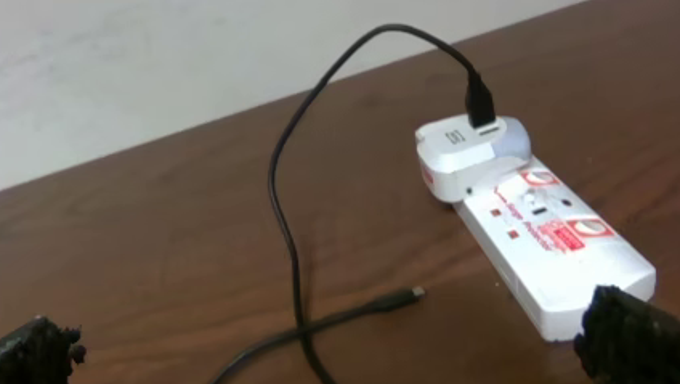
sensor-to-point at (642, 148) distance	377 millimetres
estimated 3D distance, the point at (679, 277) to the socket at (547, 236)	68 millimetres
